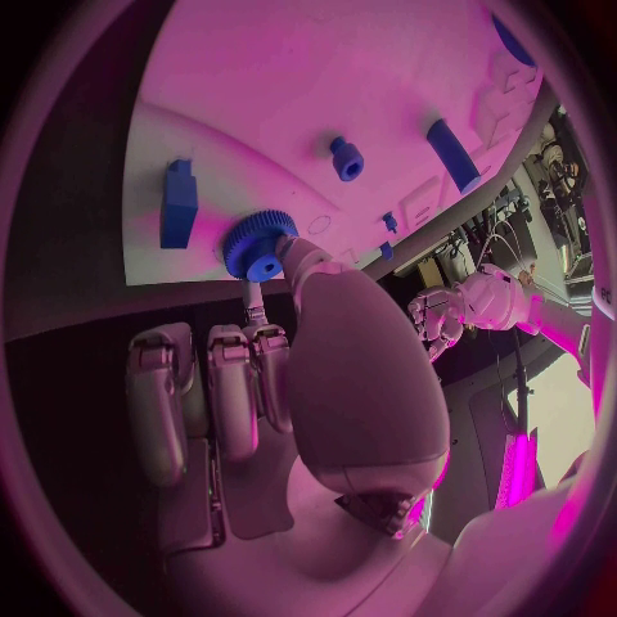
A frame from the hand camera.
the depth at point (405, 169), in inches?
4.8 inches
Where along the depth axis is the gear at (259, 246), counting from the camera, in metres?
0.125 metres
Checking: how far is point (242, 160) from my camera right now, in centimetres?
7.4 centimetres
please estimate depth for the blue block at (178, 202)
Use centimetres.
5.1 centimetres
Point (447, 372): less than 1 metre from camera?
No
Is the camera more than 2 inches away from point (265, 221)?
Yes
